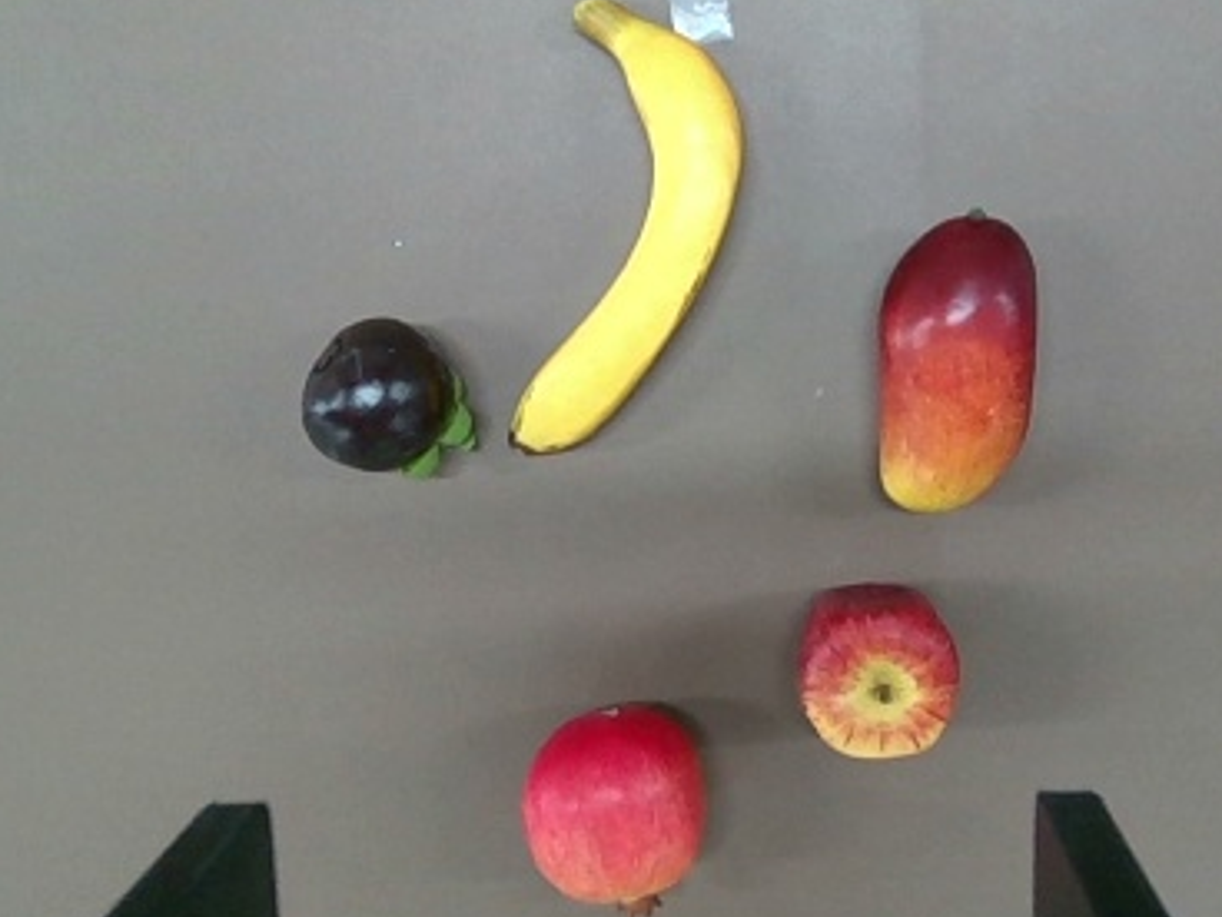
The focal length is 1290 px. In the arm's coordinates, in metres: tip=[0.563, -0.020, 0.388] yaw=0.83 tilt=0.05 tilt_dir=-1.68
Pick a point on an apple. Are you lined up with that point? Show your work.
Apple: pixel (881, 672)
Where the gripper would land: (755, 378)
Offset right in the picture ≈ 0.049 m
Offset up in the picture ≈ -0.108 m
Picture right, in the arm's axes = (cos(yaw), sin(yaw)) = (cos(0.83), sin(0.83)) = (0.675, 0.738)
Picture up, in the arm's axes = (-sin(yaw), cos(yaw)) = (-0.738, 0.675)
Move = offset right × picture right + offset up × picture up = 0.049 × (0.675, 0.738) + (-0.108) × (-0.738, 0.675) = (0.113, -0.037) m
Goal = tip + move = (0.563, -0.020) + (0.113, -0.037) = (0.676, -0.057) m
Length of the move = √(0.113² + (-0.037)²) = 0.119 m
Lined up (within 0.02 m)? 0.119 ≥ 0.02, so no
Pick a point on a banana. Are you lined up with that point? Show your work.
Banana: pixel (652, 224)
Where the gripper would land: (755, 378)
Offset right in the picture ≈ -0.039 m
Offset up in the picture ≈ 0.068 m
Picture right, in the arm's axes = (cos(yaw), sin(yaw)) = (cos(0.83), sin(0.83)) = (0.675, 0.738)
Picture up, in the arm's axes = (-sin(yaw), cos(yaw)) = (-0.738, 0.675)
Move = offset right × picture right + offset up × picture up = -0.039 × (0.675, 0.738) + 0.068 × (-0.738, 0.675) = (-0.077, 0.017) m
Goal = tip + move = (0.563, -0.020) + (-0.077, 0.017) = (0.486, -0.003) m
Length of the move = √((-0.077)² + 0.017²) = 0.079 m
Lined up (within 0.02 m)? 0.079 ≥ 0.02, so no
